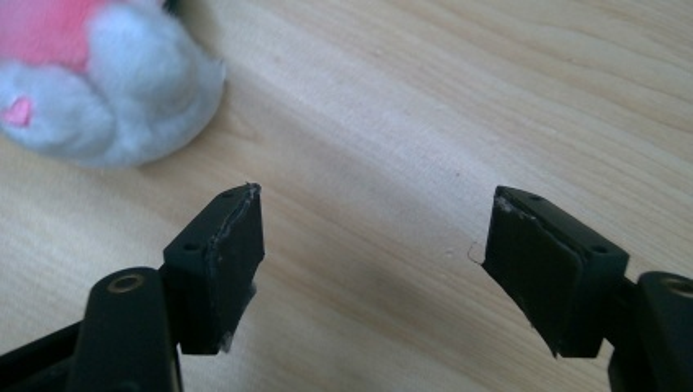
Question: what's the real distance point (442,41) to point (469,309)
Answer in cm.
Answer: 11.2

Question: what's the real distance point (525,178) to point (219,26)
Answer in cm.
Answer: 14.0

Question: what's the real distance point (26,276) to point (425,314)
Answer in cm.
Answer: 14.0

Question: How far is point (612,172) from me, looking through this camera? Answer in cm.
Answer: 15.3

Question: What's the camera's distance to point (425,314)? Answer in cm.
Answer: 13.3

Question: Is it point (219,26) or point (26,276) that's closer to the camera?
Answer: point (26,276)

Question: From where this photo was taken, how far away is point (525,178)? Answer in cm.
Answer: 14.8

